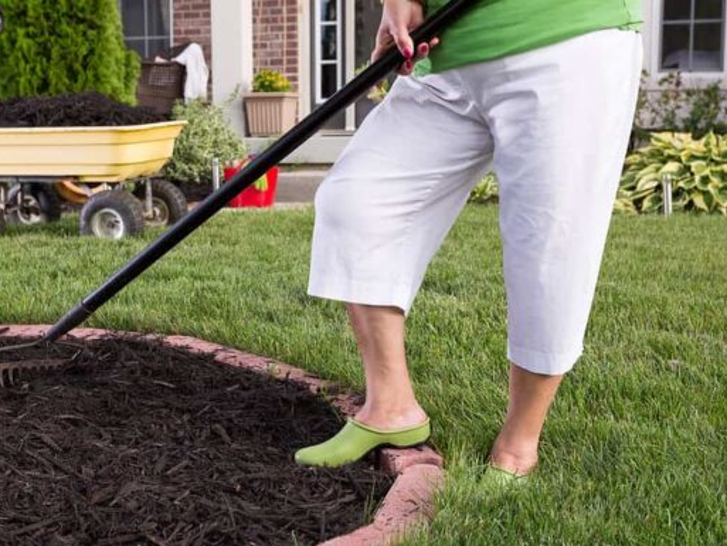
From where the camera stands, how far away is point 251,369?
2.78m

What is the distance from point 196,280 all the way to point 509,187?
7.59ft

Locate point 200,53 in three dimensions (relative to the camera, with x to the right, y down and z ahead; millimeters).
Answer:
(-1475, -1988, 9947)

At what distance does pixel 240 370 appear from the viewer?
2.74 metres

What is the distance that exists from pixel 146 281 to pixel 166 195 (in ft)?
5.92

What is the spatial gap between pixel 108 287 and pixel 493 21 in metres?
1.03

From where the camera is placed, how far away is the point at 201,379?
2660mm

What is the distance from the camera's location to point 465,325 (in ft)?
10.7

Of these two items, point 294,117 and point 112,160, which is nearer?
point 112,160

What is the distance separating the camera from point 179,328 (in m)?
3.25

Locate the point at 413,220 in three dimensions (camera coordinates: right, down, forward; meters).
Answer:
(0.09, -0.10, 2.05)

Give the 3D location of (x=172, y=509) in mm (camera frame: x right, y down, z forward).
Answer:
(-330, 408, 1894)

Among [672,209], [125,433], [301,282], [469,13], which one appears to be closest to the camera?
[469,13]

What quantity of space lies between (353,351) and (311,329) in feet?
0.79

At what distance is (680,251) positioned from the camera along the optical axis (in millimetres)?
4863

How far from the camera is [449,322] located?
10.9ft

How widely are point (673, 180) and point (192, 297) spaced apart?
411 cm

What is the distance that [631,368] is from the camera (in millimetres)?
2776

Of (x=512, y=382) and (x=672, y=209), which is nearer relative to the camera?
(x=512, y=382)

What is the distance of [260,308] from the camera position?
3.50m

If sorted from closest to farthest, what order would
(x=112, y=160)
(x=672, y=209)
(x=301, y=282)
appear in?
(x=301, y=282)
(x=112, y=160)
(x=672, y=209)

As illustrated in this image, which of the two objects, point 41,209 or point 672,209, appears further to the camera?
point 672,209

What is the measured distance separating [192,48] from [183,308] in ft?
22.3
